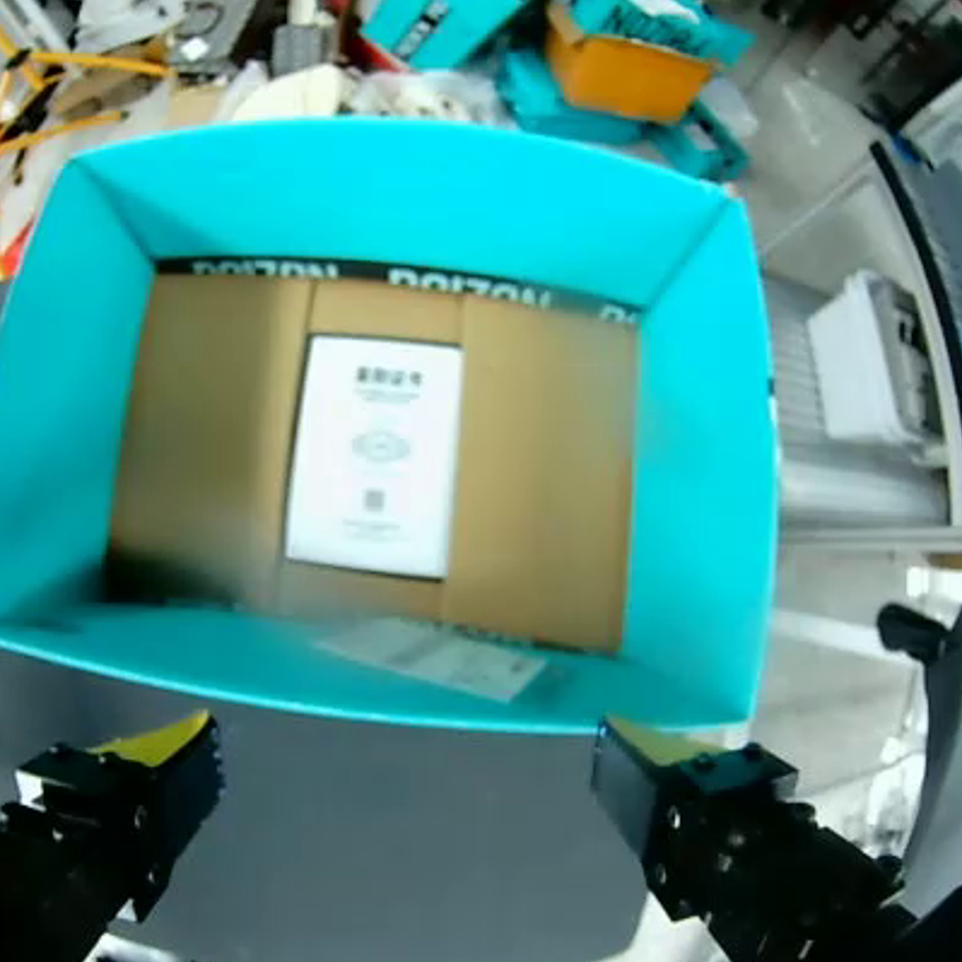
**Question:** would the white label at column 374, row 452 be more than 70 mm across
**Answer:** yep

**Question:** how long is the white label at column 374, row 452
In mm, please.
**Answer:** 161 mm end to end.

